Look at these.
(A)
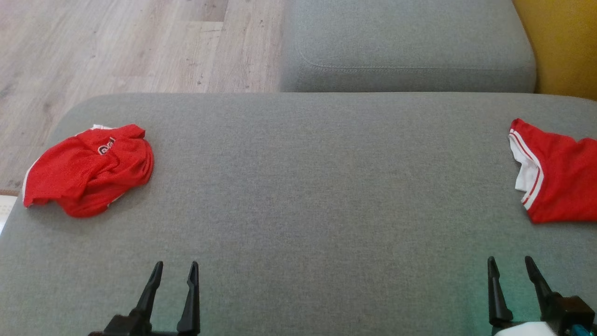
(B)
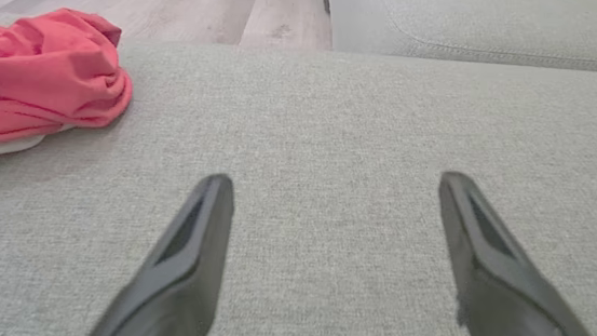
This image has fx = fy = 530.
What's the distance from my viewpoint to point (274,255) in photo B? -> Approximately 230 mm
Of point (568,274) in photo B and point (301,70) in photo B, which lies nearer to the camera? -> Point (568,274) in photo B
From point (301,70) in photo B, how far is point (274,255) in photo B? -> Approximately 210 mm
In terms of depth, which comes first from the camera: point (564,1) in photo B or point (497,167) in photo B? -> Point (497,167) in photo B
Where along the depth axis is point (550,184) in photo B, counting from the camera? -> Approximately 281 mm
